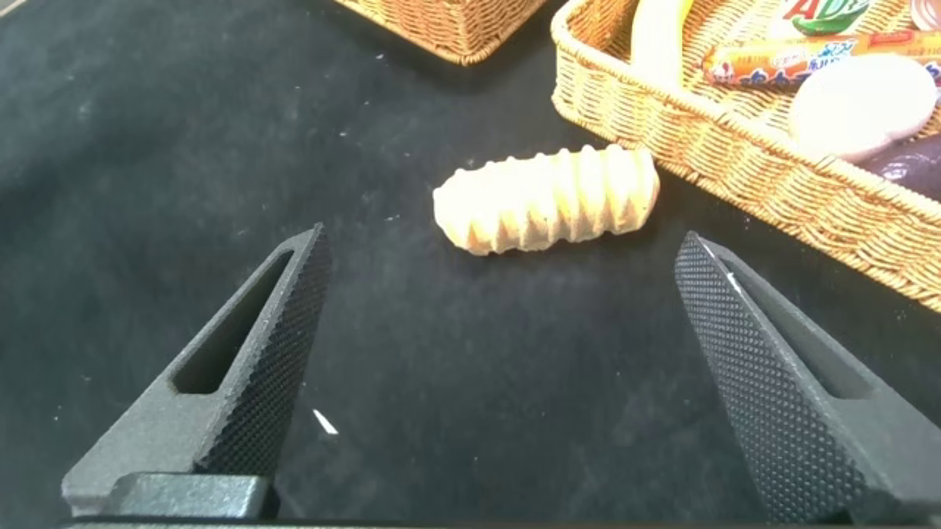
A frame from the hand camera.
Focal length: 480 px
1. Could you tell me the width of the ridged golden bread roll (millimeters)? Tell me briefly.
The width of the ridged golden bread roll is 59 mm.
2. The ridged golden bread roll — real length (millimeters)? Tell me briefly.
In real life, the ridged golden bread roll is about 139 mm long.
